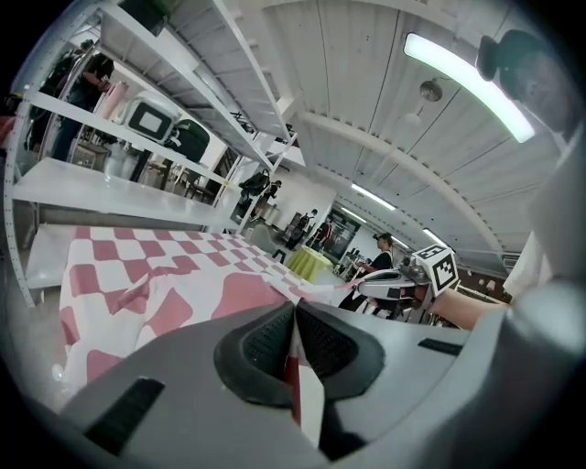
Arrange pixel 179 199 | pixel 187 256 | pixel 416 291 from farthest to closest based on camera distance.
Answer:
pixel 179 199, pixel 187 256, pixel 416 291

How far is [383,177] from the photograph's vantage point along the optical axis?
2671 millimetres

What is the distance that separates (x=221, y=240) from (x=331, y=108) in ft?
8.381

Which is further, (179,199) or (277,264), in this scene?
(179,199)

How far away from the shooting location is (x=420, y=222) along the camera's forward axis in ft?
10.450

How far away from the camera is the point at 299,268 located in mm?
2004

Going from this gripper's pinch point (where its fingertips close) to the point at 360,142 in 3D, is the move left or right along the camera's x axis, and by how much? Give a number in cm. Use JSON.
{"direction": "right", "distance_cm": 110.8}

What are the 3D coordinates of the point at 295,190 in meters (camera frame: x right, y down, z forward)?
(0.080, -1.485, 4.669)

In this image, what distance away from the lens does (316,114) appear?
2022 millimetres

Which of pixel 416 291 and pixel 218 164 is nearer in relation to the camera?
pixel 416 291

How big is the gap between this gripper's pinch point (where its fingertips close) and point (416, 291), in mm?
236

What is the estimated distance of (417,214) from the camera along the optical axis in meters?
3.028

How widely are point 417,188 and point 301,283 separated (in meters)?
3.128

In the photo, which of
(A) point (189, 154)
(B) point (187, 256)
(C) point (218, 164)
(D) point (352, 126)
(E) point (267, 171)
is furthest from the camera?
(C) point (218, 164)

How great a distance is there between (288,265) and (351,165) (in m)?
2.762

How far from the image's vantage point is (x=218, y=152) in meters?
3.121

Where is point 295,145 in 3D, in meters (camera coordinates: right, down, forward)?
(0.077, -2.911, 4.145)

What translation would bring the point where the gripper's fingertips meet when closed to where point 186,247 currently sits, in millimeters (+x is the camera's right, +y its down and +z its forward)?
(-384, -1, 308)

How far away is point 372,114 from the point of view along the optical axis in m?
1.456

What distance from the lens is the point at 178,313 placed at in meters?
0.207

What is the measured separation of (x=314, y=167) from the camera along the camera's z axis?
13.028ft

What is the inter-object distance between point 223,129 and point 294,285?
145.0 centimetres

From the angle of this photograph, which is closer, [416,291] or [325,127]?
[416,291]

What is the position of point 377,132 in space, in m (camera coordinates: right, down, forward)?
(1.350, -1.607, 1.718)

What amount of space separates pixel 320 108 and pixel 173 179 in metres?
4.154

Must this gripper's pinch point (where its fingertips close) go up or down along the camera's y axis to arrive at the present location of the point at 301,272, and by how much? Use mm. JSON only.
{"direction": "down", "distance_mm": 530}

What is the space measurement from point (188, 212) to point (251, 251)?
814 millimetres
